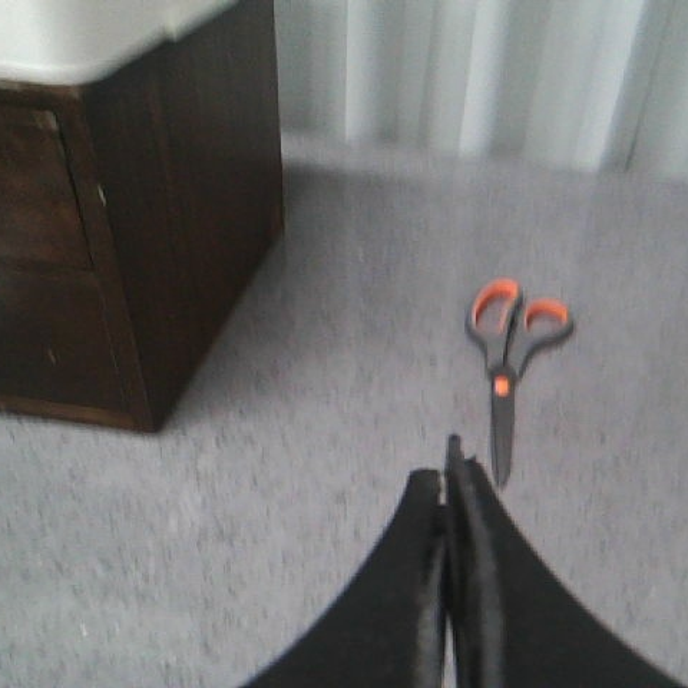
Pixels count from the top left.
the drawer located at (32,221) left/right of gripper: left
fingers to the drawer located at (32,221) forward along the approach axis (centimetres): 21.6
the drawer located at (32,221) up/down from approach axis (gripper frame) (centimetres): up by 0.3
